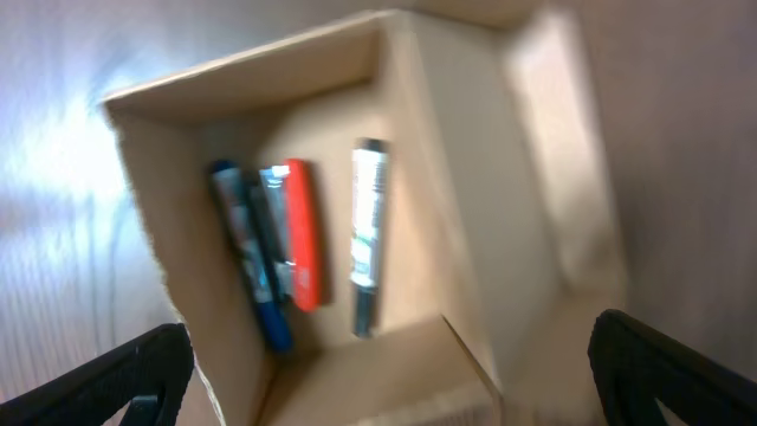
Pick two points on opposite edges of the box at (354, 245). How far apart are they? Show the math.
Actual size ≈ 25.3 cm
Edges: (175, 304), (541, 184)
Size in pixels = √((541 - 175)² + (304 - 184)²) = 385 px
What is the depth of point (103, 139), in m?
0.263
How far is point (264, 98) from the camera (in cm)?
24.0
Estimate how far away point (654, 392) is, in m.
0.070
